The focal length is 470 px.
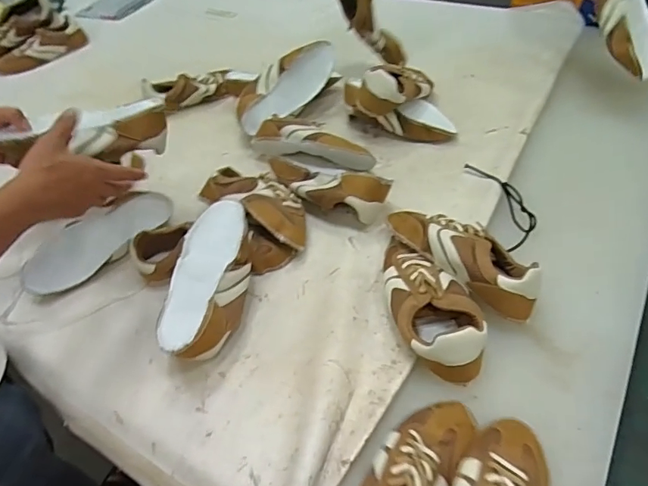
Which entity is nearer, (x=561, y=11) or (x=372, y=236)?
(x=372, y=236)

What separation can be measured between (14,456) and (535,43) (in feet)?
4.155

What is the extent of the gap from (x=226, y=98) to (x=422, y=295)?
72.1 centimetres

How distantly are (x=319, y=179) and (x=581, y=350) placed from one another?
456 mm

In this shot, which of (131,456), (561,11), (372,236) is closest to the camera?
(131,456)

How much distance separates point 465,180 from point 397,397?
411mm

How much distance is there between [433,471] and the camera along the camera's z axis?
0.481m

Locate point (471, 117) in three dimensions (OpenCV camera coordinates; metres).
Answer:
(0.298, -0.253, 0.953)

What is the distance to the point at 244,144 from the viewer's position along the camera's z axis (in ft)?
3.213

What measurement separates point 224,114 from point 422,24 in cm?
50.9

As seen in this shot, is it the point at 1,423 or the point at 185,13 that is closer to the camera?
the point at 1,423

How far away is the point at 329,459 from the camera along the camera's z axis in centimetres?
53.3

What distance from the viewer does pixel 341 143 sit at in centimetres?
83.9

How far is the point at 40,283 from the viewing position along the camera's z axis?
2.374 feet

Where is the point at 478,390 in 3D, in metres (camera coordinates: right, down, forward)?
(0.185, 0.176, 0.563)

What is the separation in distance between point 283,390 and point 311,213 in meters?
0.325

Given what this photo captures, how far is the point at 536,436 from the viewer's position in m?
0.524

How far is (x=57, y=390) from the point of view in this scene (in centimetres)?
63.3

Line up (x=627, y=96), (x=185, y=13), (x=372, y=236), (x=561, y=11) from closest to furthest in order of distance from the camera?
(x=372, y=236) → (x=627, y=96) → (x=561, y=11) → (x=185, y=13)

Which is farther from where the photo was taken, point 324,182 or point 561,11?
point 561,11

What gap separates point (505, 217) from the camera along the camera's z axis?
74.2cm

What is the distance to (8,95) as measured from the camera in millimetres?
1223

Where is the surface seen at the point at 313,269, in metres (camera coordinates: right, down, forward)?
(-0.017, 0.041, 0.728)
